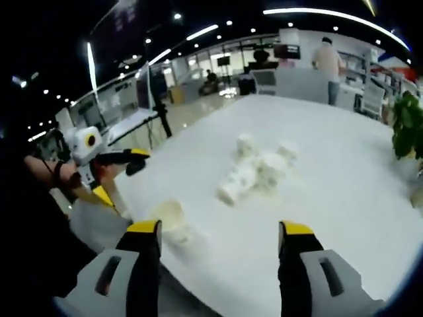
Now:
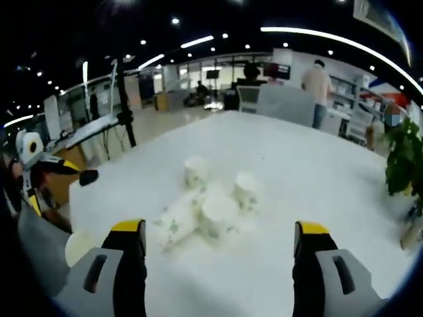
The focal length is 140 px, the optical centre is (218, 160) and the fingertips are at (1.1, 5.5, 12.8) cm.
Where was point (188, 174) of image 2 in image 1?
[240, 146]
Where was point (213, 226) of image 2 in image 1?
[273, 174]
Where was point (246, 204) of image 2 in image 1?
[289, 161]
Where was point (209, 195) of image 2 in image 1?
[265, 155]
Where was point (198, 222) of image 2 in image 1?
[258, 176]
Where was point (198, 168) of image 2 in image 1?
[249, 140]
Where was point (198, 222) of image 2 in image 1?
[258, 177]
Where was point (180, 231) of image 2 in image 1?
[247, 185]
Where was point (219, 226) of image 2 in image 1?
[277, 174]
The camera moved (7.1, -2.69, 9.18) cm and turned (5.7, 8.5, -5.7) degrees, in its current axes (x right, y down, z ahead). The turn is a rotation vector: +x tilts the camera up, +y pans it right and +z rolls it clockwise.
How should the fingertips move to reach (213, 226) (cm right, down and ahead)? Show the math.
Match in image 1: (273, 174)
Lens distortion: too large to triangulate
Depth by eye ≈ 17.8 cm
Right of the camera ≈ -0.8 cm
Down from the camera ≈ 9.1 cm
Offset = (right, down, depth) - fingertips = (-0.8, 9.1, 17.8) - (1.1, 5.5, 12.8) = (-1.9, 3.6, 5.0) cm
Would closing now pinch that exact spot? no
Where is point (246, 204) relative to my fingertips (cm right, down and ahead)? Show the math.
Match in image 1: (289, 161)
Lens distortion: small
Without the rotation = (289, 161) rotated by (-5.7, -8.5, 5.7) degrees = (264, 180)
Shift in y = 180 - 204 = -24 px
Pixels from centre = 180 - 160 = 20 px
Depth = (focal length × move down - pixels from centre × move ahead) / shift = (140 × (-2.69) - 20 × 9.18) / (-24) = (-376.6 - 183.6) / (-24) = -560.2 / (-24) = 23.3 cm
Right of the camera ≈ 4.9 cm
Down from the camera ≈ 7.7 cm
Offset = (right, down, depth) - fingertips = (4.9, 7.7, 23.3) - (1.1, 5.5, 12.8) = (3.8, 2.2, 10.5) cm
Would closing now pinch that exact spot? no
